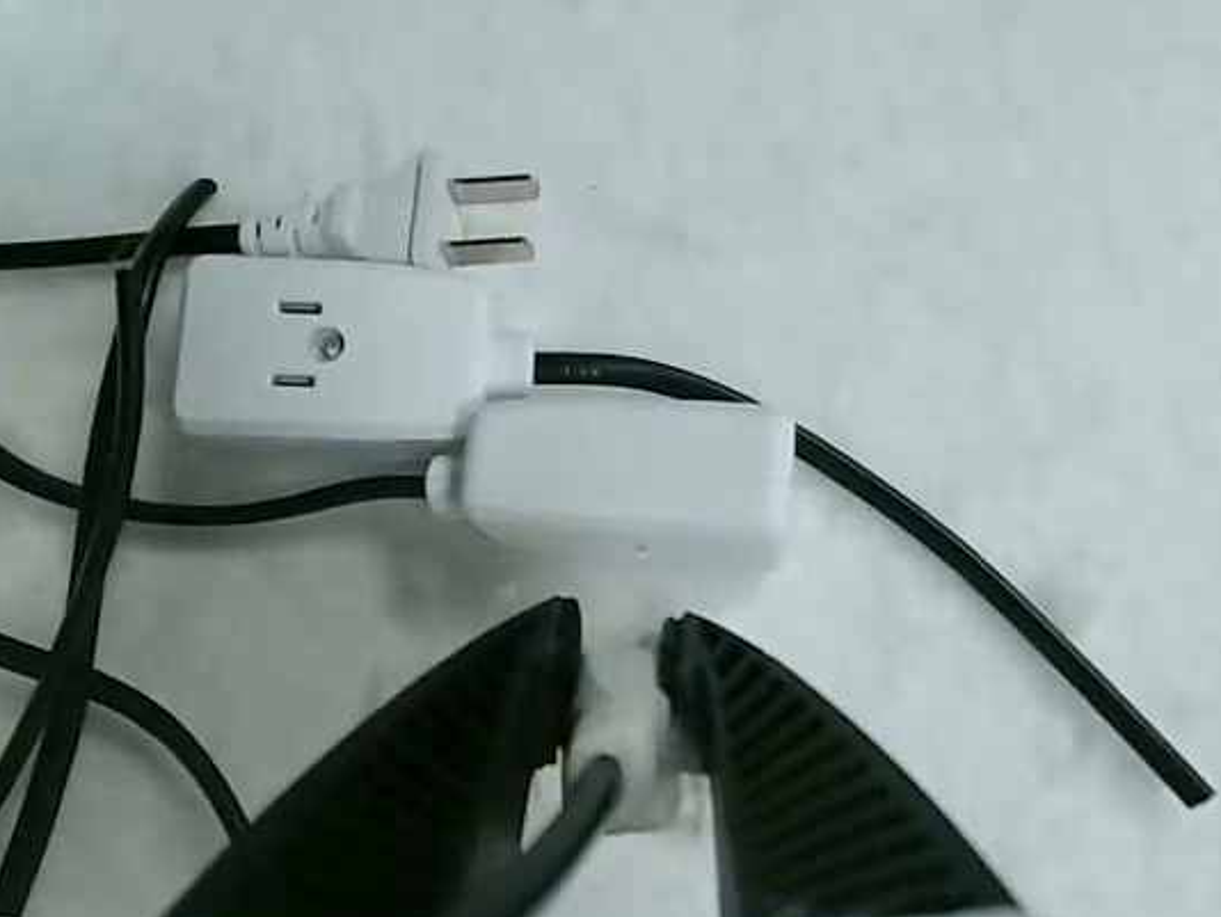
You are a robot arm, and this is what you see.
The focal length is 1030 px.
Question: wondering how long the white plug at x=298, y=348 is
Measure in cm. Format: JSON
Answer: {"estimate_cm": 5.4}

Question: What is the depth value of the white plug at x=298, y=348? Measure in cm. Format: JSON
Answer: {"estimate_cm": 16.2}

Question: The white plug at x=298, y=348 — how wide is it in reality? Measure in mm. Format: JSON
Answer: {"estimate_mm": 29}

